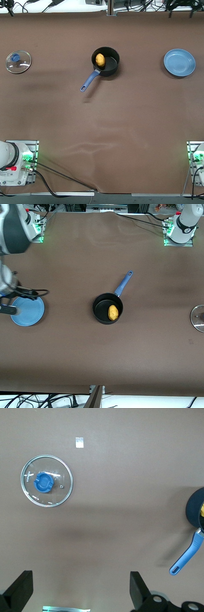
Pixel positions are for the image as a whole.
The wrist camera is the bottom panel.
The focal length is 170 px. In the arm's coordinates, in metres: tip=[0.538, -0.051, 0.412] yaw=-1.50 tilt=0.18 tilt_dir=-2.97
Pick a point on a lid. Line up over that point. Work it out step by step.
Lid: at (61, 488)
Spot straight below the gripper: (87, 497)
Error right in the image ≈ -0.086 m
Error up in the image ≈ 0.033 m
Image right, in the arm's axes = (cos(yaw), sin(yaw)) = (cos(-1.50), sin(-1.50)) = (0.071, -0.997)
Image up, in the arm's axes = (-sin(yaw), cos(yaw)) = (0.997, 0.071)
Move = error right × image right + error up × image up = -0.086 × (0.071, -0.997) + 0.033 × (0.997, 0.071) = (0.027, 0.088) m
Target = tip + move = (0.538, -0.051) + (0.027, 0.088) = (0.565, 0.037) m
Distance to move = √(0.027² + 0.088²) = 0.092 m
Lined up before moving (within 0.02 m)? 0.092 ≥ 0.02, so no
